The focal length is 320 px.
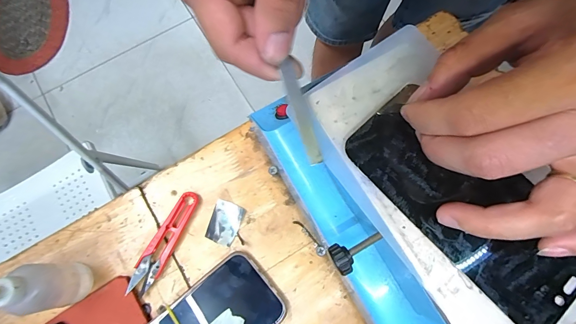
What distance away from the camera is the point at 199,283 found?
286 mm

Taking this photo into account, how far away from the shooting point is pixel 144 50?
1.152 m

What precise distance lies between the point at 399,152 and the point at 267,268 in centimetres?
17.6

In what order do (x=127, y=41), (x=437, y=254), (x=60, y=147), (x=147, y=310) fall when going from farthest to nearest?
(x=127, y=41)
(x=60, y=147)
(x=147, y=310)
(x=437, y=254)

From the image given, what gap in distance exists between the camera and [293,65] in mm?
188

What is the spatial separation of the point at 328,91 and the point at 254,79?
3.262 feet

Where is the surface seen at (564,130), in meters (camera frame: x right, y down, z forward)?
(0.113, -0.013, 0.132)

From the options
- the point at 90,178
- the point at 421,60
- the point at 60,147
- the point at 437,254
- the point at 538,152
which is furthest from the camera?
the point at 60,147

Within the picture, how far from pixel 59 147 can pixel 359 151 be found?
1.145m

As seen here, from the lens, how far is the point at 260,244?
0.308 meters

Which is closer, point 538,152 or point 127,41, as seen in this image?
point 538,152

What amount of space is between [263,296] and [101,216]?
0.578 ft

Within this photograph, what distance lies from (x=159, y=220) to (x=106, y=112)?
92.2 centimetres

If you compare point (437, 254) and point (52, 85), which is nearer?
point (437, 254)

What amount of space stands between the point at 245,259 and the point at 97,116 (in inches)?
39.37

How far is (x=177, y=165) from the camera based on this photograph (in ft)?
1.078

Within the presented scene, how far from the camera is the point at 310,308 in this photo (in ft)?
0.962

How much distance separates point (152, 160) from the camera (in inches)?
40.07

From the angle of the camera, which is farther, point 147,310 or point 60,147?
point 60,147

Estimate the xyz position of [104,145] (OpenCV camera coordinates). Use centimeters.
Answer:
(-58.6, -5.3, 102.7)

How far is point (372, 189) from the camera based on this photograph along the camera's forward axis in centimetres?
18.6

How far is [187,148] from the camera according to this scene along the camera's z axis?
1060 mm

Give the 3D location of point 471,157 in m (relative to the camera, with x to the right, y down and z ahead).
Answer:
(0.084, -0.002, 0.147)
